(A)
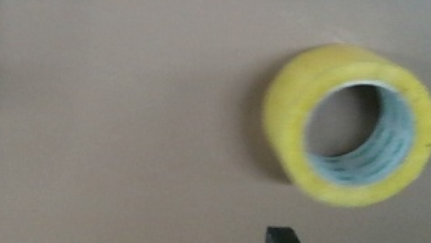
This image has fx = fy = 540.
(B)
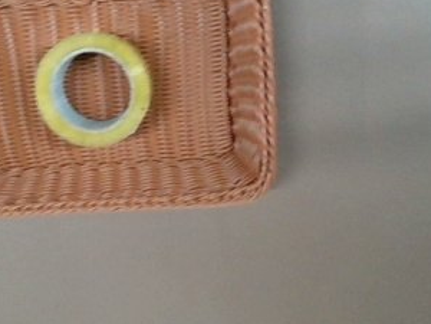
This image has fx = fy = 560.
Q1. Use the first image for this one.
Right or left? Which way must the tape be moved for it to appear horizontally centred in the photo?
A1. left

